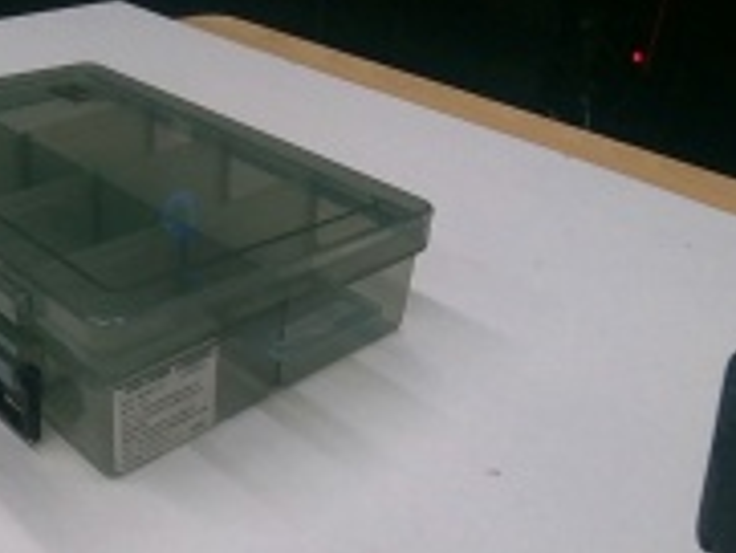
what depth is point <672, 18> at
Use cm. 197.0 cm
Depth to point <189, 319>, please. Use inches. 8.7 in
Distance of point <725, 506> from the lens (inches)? 3.6 in
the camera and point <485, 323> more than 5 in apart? yes
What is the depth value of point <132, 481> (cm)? 23.1 cm
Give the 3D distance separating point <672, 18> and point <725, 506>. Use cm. 204.1 cm
